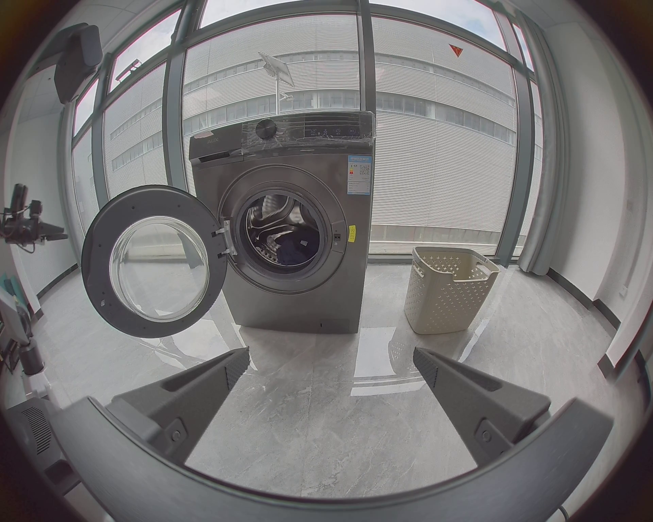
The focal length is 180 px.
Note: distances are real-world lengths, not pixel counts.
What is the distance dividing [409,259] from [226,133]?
1.41 meters

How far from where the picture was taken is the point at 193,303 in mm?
477

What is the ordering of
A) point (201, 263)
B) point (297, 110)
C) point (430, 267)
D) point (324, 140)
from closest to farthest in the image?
1. point (324, 140)
2. point (201, 263)
3. point (430, 267)
4. point (297, 110)

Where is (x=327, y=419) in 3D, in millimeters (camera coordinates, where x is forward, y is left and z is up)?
(441, 1, -502)

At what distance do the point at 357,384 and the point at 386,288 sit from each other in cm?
65.2

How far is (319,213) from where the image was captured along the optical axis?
1.718 ft

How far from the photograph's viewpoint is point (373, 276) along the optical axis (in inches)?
47.76

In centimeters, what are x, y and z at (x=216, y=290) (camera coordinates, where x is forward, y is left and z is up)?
(55.2, 38.7, -10.2)

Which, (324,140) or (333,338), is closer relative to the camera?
(324,140)

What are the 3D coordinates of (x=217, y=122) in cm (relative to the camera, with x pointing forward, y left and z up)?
(96.5, 81.8, 103.2)

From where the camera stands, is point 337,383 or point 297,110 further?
point 297,110

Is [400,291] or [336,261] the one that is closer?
[336,261]

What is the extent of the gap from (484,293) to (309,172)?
84.7 centimetres

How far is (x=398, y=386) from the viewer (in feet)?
1.73

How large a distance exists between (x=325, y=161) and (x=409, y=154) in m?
0.92

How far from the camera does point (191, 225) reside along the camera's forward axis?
0.44 meters

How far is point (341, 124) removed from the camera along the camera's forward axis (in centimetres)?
39.7

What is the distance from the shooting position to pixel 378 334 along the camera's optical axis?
2.488 feet

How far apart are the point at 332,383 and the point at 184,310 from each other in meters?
0.56

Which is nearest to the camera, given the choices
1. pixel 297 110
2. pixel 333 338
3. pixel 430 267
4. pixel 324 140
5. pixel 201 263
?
pixel 324 140

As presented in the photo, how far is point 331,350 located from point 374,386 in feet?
0.75

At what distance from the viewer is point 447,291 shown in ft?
1.99

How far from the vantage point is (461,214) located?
3.957 feet
